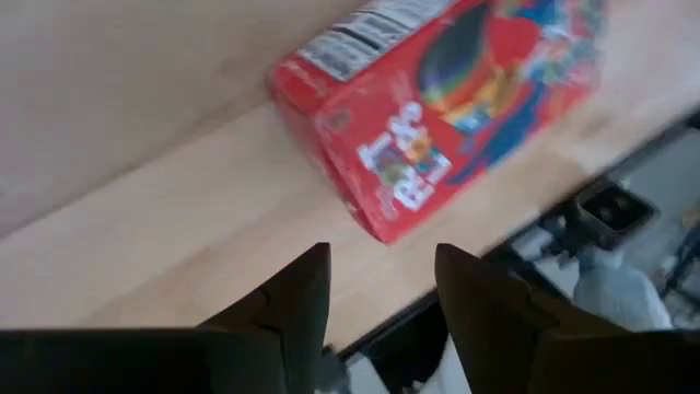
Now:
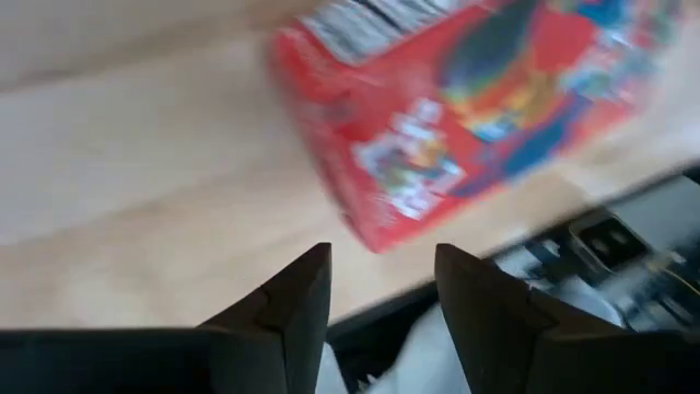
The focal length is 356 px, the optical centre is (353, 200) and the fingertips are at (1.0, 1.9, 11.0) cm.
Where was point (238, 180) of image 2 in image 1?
[273, 212]
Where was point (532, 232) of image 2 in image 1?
[539, 210]
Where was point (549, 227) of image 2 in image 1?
[557, 202]
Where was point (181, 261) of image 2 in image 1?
[235, 288]
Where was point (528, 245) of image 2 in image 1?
[540, 223]
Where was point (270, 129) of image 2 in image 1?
[289, 165]
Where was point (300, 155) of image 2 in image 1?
[317, 182]
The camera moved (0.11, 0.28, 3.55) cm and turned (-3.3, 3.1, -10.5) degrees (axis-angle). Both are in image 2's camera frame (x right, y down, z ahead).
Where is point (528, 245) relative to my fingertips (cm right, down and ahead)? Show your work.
Same point in image 1: (540, 223)
Lens distortion: small
Without the rotation = (540, 223) rotated by (3.3, -3.1, 10.5) degrees = (510, 233)
Shift in x = 510 - 528 = -18 px
Pixels from centre = 510 - 353 = 157 px
Depth = (focal length * move right - pixels from centre * move ahead) / shift = (356 * 0.11 - 157 * 3.55) / (-18) = (39.16 - 557.35) / (-18) = -518.19 / (-18) = 28.8 cm
Right of the camera: about 14.4 cm
Down from the camera: about 3.7 cm
Offset = (right, down, depth) - fingertips = (14.4, 3.7, 28.8) - (1.0, 1.9, 11.0) = (13.4, 1.8, 17.8) cm
Between the fingers? no
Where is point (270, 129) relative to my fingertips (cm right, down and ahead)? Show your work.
Same point in image 1: (289, 165)
Lens distortion: small
Without the rotation = (289, 165) rotated by (3.3, -3.1, 10.5) degrees = (278, 131)
Shift in x = 278 - 270 = 8 px, too small to triangulate
Estimated depth: about 13.0 cm
Right of the camera = (x - centre x) * depth / focal length = (270 - 353) * 13.0 / 356 = -3.0 cm
Down from the camera = (y - centre y) * depth / focal length = (129 - 200) * 13.0 / 356 = -2.6 cm
Offset = (right, down, depth) - fingertips = (-3.0, -2.6, 13.0) - (1.0, 1.9, 11.0) = (-4.0, -4.5, 2.0) cm
Between the fingers? no
